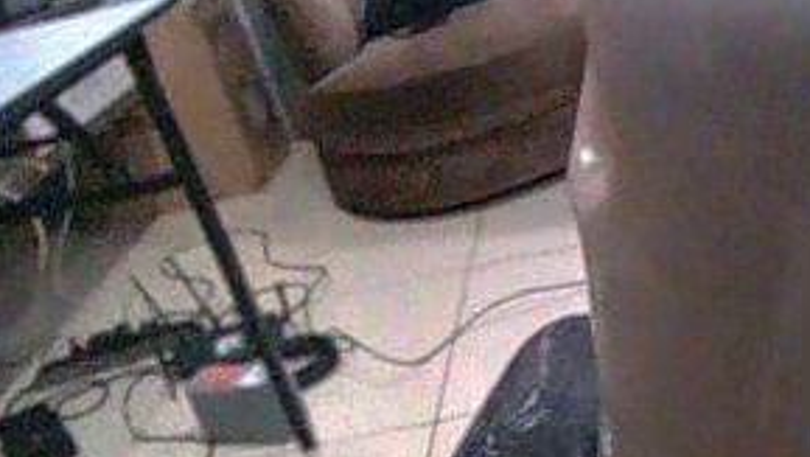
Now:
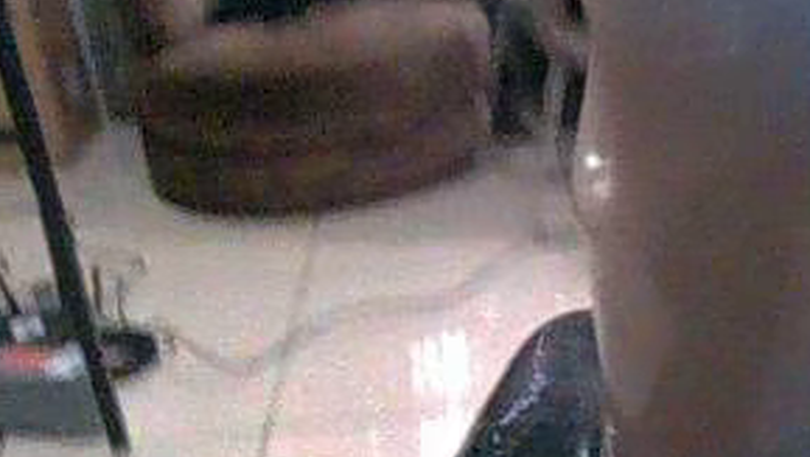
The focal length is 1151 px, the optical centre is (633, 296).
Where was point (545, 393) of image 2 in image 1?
on the gripper
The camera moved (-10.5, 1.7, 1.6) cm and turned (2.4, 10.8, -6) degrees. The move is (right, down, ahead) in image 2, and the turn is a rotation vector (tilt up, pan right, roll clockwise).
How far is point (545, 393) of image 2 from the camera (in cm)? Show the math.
Same point in image 1: it moves with the camera, so can't triangulate
Depth ~ 7.1 cm
